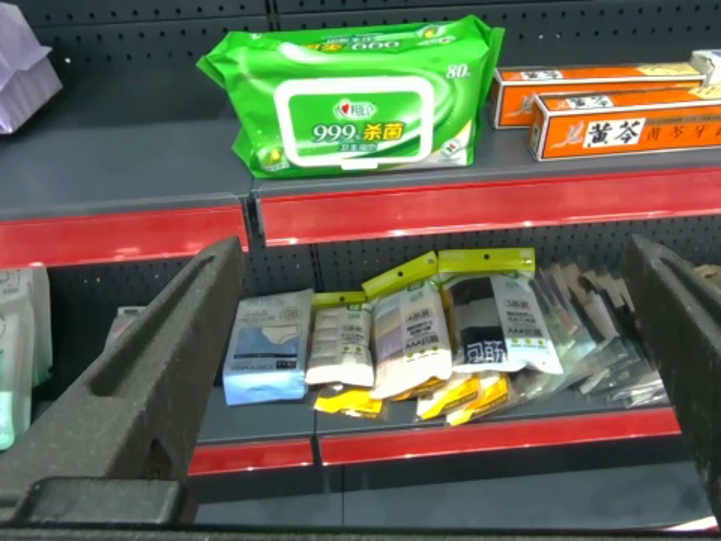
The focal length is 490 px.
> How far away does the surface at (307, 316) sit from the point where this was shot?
Around 78.9 cm.
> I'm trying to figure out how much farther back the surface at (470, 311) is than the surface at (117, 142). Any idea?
That's about 22.3 cm.
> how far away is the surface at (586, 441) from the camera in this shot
Roughly 68.4 cm.
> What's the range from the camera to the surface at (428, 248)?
I'd estimate 83.5 cm.
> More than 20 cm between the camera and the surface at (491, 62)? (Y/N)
Y
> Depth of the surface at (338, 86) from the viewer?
It's about 34.7 cm away.
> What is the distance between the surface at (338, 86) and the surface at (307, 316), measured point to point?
Looks like 49.0 cm.
